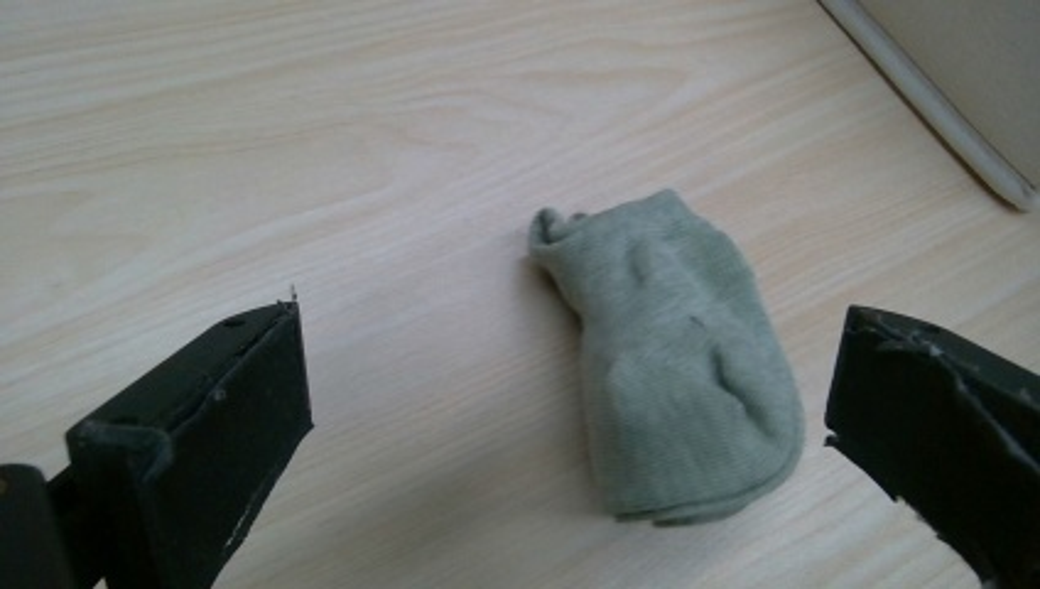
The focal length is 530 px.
Can you tell how far the pale green cloth is from the camera?
(A) 177 millimeters (B) 394 millimeters (C) 119 millimeters (D) 264 millimeters
C
Set the gripper width for the pale green cloth: how wide is it?
(A) 19 millimeters (B) 50 millimeters (C) 30 millimeters (D) 11 millimeters
B
How long is the pale green cloth in reality?
(A) 12 millimeters (B) 23 millimeters (C) 43 millimeters (D) 83 millimeters
D
